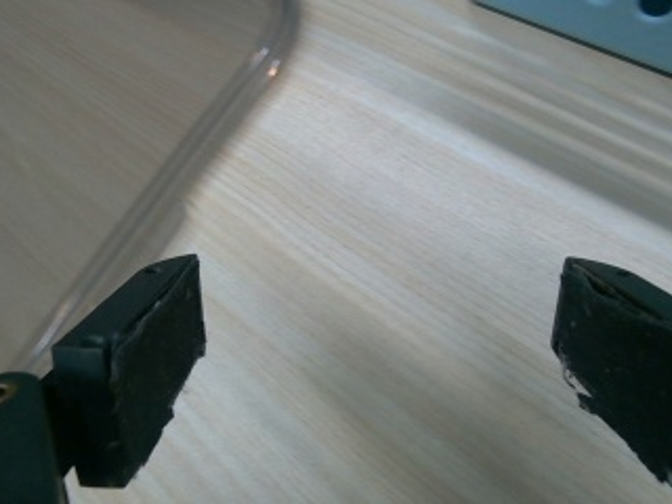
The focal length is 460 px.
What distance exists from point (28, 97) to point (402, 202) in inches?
6.57

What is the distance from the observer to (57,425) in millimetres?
63

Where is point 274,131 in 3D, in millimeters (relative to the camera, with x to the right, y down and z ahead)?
(-22, -43, 161)

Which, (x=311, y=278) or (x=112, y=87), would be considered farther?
(x=112, y=87)

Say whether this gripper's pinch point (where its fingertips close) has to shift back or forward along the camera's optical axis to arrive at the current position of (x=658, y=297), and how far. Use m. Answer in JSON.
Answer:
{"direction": "back", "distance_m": 0.039}

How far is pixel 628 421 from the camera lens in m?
0.07

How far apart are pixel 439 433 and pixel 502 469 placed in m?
0.02

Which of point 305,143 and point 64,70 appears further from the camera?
point 64,70

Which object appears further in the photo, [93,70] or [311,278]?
[93,70]

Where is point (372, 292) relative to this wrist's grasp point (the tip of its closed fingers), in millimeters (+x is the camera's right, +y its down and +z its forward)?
(2, 6, 22)

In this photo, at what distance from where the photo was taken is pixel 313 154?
15.4 centimetres

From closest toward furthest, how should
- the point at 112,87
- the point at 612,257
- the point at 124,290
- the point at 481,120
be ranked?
the point at 124,290, the point at 612,257, the point at 481,120, the point at 112,87

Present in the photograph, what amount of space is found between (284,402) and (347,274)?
0.04m

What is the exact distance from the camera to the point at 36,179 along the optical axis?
176mm

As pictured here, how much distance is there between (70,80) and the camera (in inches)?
7.50

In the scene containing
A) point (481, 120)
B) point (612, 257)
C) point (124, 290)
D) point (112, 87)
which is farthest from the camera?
point (112, 87)

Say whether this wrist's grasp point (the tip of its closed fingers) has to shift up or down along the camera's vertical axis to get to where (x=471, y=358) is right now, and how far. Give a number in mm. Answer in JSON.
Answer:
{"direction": "down", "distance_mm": 22}

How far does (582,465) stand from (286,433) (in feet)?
0.25

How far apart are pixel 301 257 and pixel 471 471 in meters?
0.07

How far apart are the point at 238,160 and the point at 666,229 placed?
0.433ft

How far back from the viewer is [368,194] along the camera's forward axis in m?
0.14

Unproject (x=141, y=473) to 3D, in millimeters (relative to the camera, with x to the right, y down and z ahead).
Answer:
(-56, 64, 131)

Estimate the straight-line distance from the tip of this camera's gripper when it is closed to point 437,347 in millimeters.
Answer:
31

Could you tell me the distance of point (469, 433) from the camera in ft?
0.38

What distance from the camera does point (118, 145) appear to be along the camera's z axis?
0.17m

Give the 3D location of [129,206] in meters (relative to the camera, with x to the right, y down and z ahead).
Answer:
(-0.074, -0.016, 0.163)

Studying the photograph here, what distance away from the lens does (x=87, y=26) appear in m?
0.20
